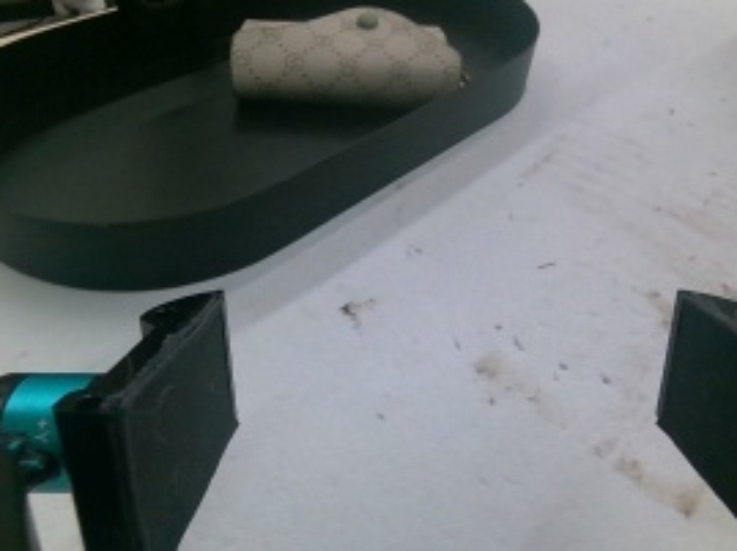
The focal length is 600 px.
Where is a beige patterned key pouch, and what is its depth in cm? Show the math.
Position in the image: (360, 56)
Opposite edges: (231, 57), (458, 57)
Size in the image = 458 − 231 = 227 px
Actual size ≈ 10.5 cm
Distance from the camera = focal length × actual size / size in the image = 600 × 10.5 / 227 = 27.8 cm
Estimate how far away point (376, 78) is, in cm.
27.6
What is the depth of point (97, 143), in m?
0.258
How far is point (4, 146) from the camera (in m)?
0.249
